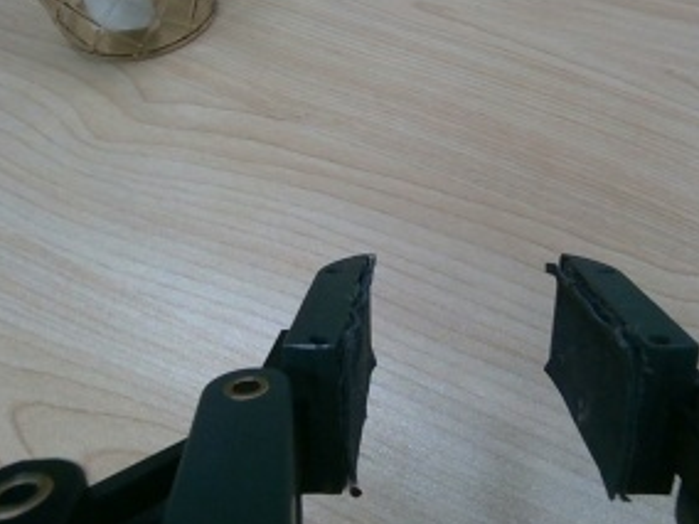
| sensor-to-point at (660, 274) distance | 6.3 inches. |
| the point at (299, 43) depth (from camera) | 9.5 inches. |
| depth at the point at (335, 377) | 2.9 inches. |
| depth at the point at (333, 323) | 3.2 inches. |
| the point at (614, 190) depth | 7.0 inches. |
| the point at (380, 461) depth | 5.6 inches. |
